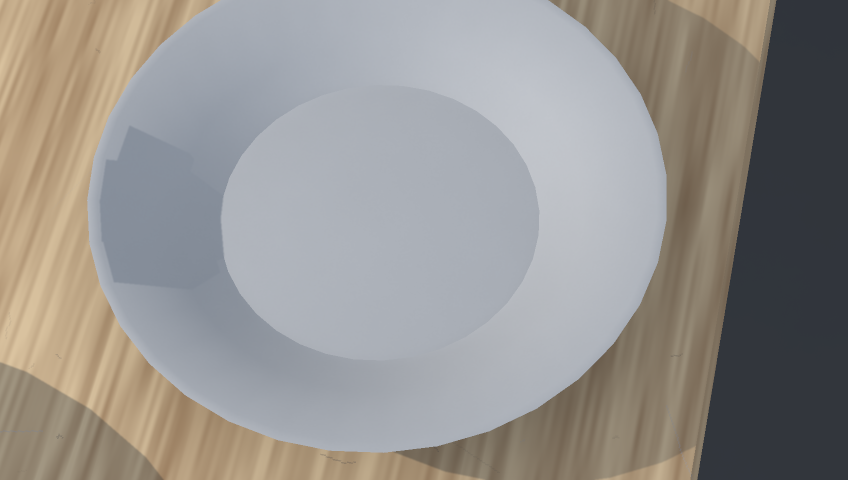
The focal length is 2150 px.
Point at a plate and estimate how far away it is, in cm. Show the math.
Position in the image: (377, 214)
Edge pixels: (89, 226), (664, 226)
Size in pixels = 664 - 89 = 575 px
Physical size ~ 17.1 cm
Depth = focal length * physical size / size in pixels = 2150 * 17.1 / 575 = 63.9 cm
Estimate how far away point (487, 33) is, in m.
0.68
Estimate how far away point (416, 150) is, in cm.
67.1
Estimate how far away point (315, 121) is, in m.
0.68
